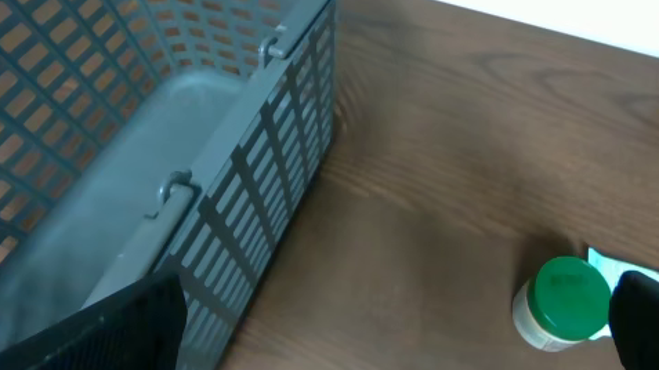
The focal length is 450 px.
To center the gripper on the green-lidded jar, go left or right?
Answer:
Right
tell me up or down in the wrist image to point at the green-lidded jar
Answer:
Down
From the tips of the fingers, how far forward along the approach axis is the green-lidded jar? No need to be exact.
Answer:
~0.20 m
